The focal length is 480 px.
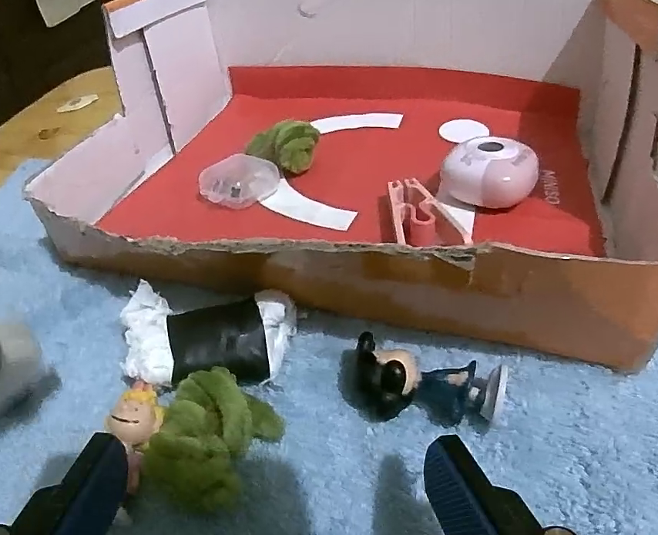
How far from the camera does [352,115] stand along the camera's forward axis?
1.039 feet

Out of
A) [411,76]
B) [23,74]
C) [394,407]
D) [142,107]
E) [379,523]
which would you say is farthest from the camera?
[23,74]

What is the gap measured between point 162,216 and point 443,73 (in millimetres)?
205

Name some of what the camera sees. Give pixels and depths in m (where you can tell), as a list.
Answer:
- green fuzzy toy (206, 442): 0.127 m
- pink clip (420, 213): 0.203 m
- torn cardboard box (545, 303): 0.135 m
- dark-haired figurine (420, 383): 0.149 m
- clear case (237, 181)

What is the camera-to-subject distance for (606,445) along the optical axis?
0.431 ft

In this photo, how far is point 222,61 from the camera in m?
0.340

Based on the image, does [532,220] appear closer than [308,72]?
Yes

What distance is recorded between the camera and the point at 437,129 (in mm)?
294

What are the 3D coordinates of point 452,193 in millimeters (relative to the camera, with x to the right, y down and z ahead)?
(60, -36, 223)

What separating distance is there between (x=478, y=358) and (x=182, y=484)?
10.9 cm

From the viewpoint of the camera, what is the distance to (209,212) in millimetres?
239

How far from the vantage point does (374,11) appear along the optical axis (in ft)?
0.948

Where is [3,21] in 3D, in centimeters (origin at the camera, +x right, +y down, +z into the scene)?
(-79.2, -66.1, 88.1)

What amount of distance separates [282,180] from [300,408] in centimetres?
14.0

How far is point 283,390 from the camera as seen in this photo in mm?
162

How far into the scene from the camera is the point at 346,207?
0.232m

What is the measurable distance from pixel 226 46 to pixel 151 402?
0.928ft

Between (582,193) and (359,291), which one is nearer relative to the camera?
(359,291)
